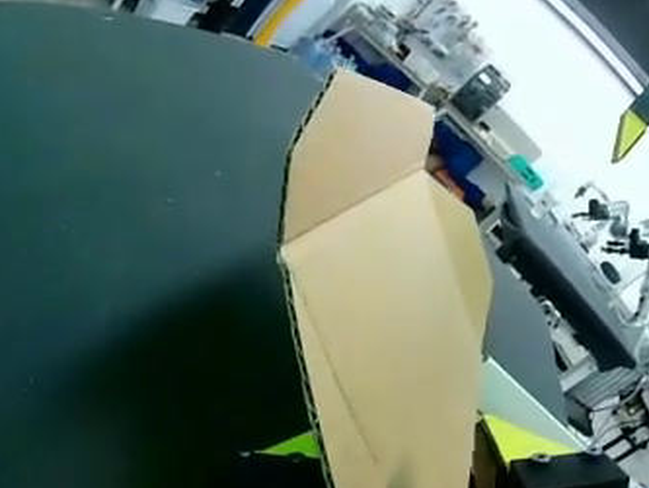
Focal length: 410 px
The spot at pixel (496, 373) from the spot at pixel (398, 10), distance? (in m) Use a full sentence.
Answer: The estimated distance from the spot at pixel (398, 10) to the spot at pixel (496, 373) is 5.06 m.
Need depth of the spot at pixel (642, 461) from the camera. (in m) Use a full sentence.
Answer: Relative to the camera, the spot at pixel (642, 461) sits at a depth of 2.72 m.
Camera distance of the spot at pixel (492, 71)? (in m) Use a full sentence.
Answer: Measured from the camera, the spot at pixel (492, 71) is 3.82 m away.
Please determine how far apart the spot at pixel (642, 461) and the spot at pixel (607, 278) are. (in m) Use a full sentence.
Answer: The 3D distance between the spot at pixel (642, 461) and the spot at pixel (607, 278) comes to 1.98 m.
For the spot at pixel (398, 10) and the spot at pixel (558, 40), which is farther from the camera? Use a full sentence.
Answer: Measured from the camera, the farther of the spot at pixel (398, 10) and the spot at pixel (558, 40) is the spot at pixel (398, 10).
